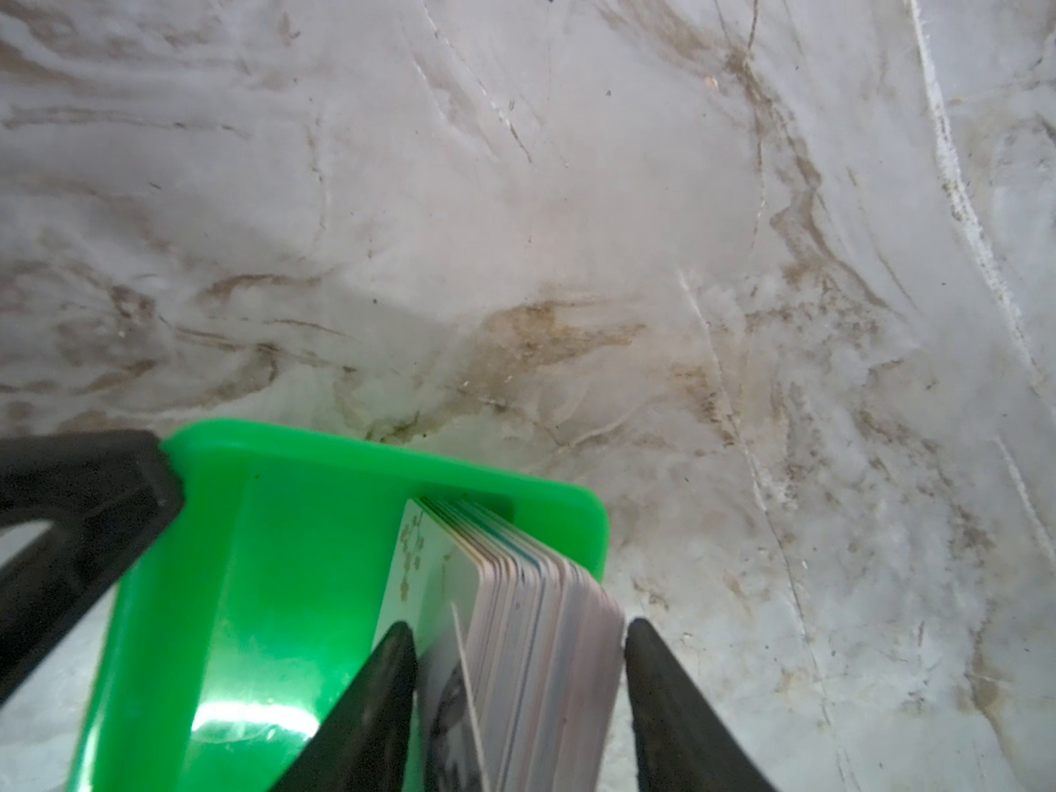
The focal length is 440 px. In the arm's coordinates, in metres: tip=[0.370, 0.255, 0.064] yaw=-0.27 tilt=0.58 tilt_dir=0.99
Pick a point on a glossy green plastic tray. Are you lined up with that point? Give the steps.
Glossy green plastic tray: pixel (200, 732)
Going straight down, the gripper lands at: (526, 646)
Error right in the picture ≈ -0.076 m
Error up in the picture ≈ -0.029 m
Picture right, in the arm's axes = (cos(yaw), sin(yaw)) = (cos(-0.27), sin(-0.27)) = (0.964, -0.267)
Picture up, in the arm's axes = (-sin(yaw), cos(yaw)) = (0.267, 0.964)
Move = error right * picture right + error up * picture up = -0.076 * (0.964, -0.267) + (-0.029) * (0.267, 0.964) = (-0.081, -0.008) m
New position = tip + move = (0.370, 0.255) + (-0.081, -0.008) = (0.289, 0.247) m
Distance to move = sqrt((-0.081)^2 + (-0.008)^2) = 0.081 m
Lined up (within 0.02 m)? 0.081 >= 0.02, so no
